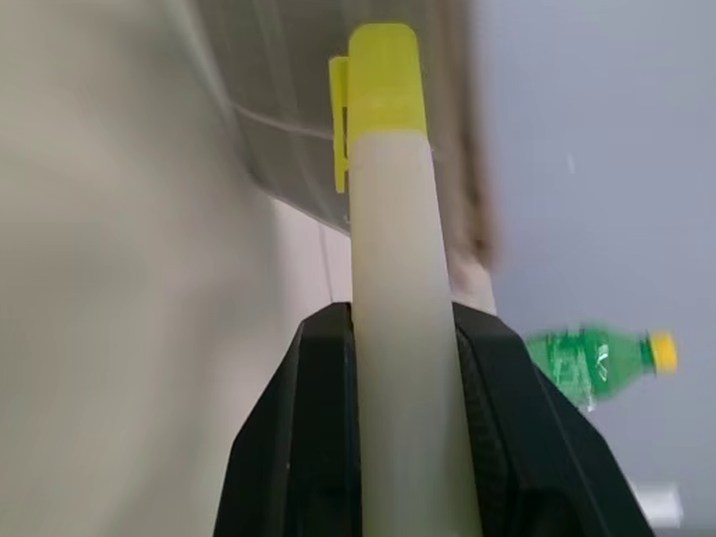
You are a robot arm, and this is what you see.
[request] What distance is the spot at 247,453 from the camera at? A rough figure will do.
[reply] 0.06 m.
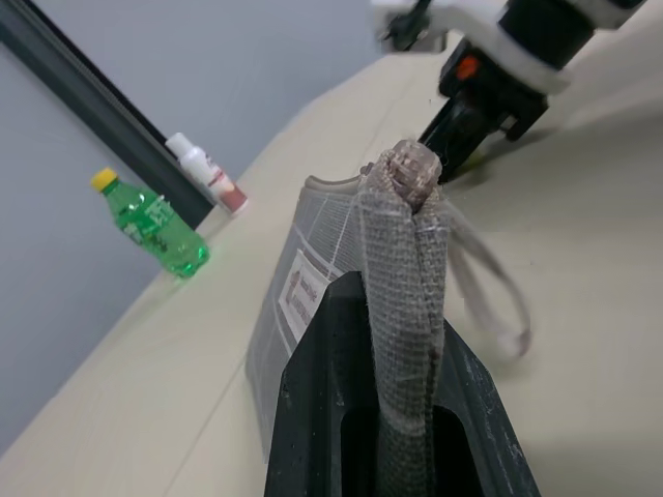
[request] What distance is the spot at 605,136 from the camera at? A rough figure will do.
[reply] 0.21 m.
